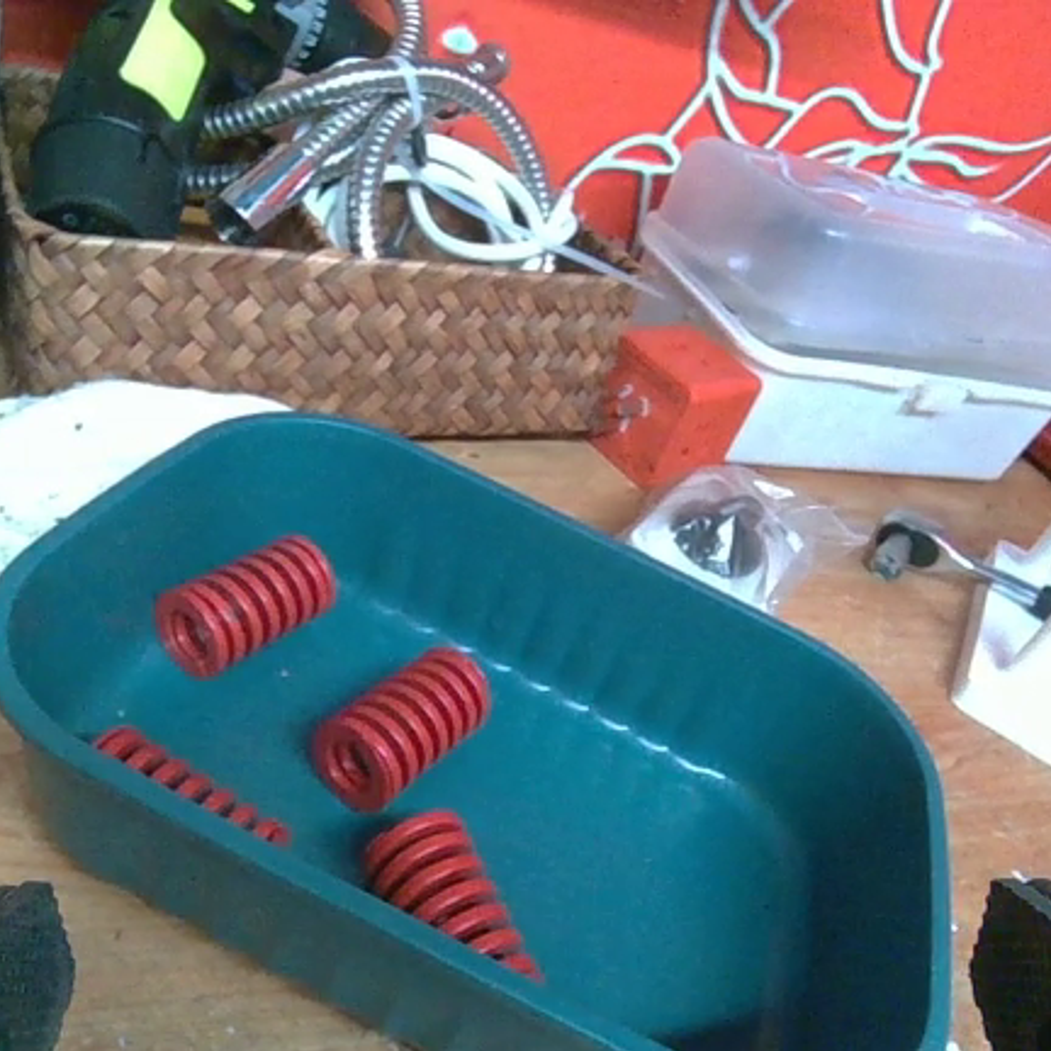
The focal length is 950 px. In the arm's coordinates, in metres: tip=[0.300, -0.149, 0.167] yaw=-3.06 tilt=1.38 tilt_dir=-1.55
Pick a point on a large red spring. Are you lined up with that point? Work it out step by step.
Large red spring: at (217, 619)
Where the gripper would land if it went straight down: below the image
Error right in the image ≈ -0.058 m
Error up in the image ≈ 0.164 m
Image right, in the arm's axes = (cos(yaw), sin(yaw)) = (cos(-3.06), sin(-3.06)) = (-0.997, -0.082)
Image up, in the arm's axes = (-sin(yaw), cos(yaw)) = (0.082, -0.997)
Move = error right × image right + error up × image up = -0.058 × (-0.997, -0.082) + 0.164 × (0.082, -0.997) = (0.071, -0.159) m
Goal = tip + move = (0.300, -0.149) + (0.071, -0.159) = (0.371, -0.308) m
Length of the move = √(0.071² + (-0.159)²) = 0.174 m
Lined up (within 0.02 m)? 0.174 ≥ 0.02, so no
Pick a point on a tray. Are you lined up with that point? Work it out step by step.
Tray: at (704, 808)
Where the gripper would land if it went straight down: below the image
Error right in the image ≈ 0.110 m
Error up in the image ≈ 0.158 m
Image right, in the arm's axes = (cos(yaw), sin(yaw)) = (cos(-3.06), sin(-3.06)) = (-0.997, -0.082)
Image up, in the arm's axes = (-sin(yaw), cos(yaw)) = (0.082, -0.997)
Move = error right × image right + error up × image up = 0.110 × (-0.997, -0.082) + 0.158 × (0.082, -0.997) = (-0.097, -0.167) m
Goal = tip + move = (0.300, -0.149) + (-0.097, -0.167) = (0.203, -0.316) m
Length of the move = √((-0.097)² + (-0.167)²) = 0.193 m
Lined up (within 0.02 m)? 0.193 ≥ 0.02, so no
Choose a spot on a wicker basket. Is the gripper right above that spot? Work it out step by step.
Wicker basket: at (412, 346)
Where the gripper would land if it went straight down: below the image
Error right in the image ≈ -0.022 m
Error up in the image ≈ 0.320 m
Image right, in the arm's axes = (cos(yaw), sin(yaw)) = (cos(-3.06), sin(-3.06)) = (-0.997, -0.082)
Image up, in the arm's axes = (-sin(yaw), cos(yaw)) = (0.082, -0.997)
Move = error right × image right + error up × image up = -0.022 × (-0.997, -0.082) + 0.320 × (0.082, -0.997) = (0.048, -0.317) m
Goal = tip + move = (0.300, -0.149) + (0.048, -0.317) = (0.348, -0.466) m
Length of the move = √(0.048² + (-0.317)²) = 0.321 m
Lined up (within 0.02 m)? 0.321 ≥ 0.02, so no
